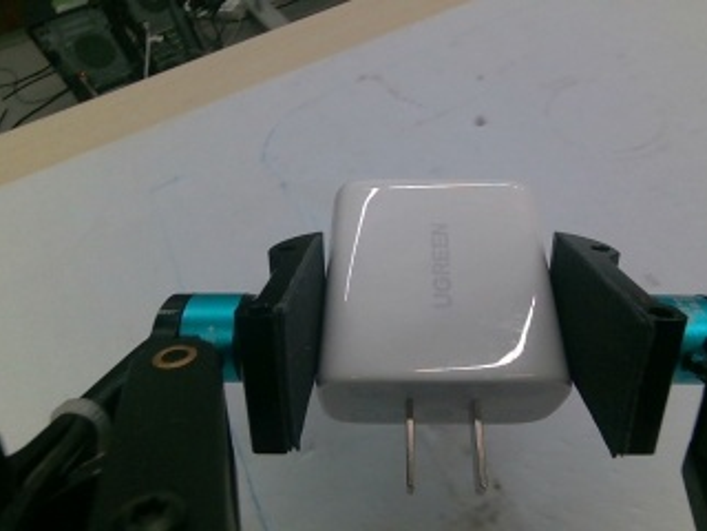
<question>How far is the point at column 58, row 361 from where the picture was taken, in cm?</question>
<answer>17.6 cm, roughly.</answer>
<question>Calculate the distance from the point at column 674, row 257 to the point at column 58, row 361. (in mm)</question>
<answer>~217 mm</answer>
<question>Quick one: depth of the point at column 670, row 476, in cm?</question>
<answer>Approximately 11.9 cm.</answer>
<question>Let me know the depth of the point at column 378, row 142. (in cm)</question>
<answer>21.5 cm from the camera.</answer>
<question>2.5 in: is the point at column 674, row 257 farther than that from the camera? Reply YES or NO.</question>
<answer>YES.</answer>
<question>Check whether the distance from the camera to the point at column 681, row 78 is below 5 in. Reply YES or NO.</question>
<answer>NO.</answer>
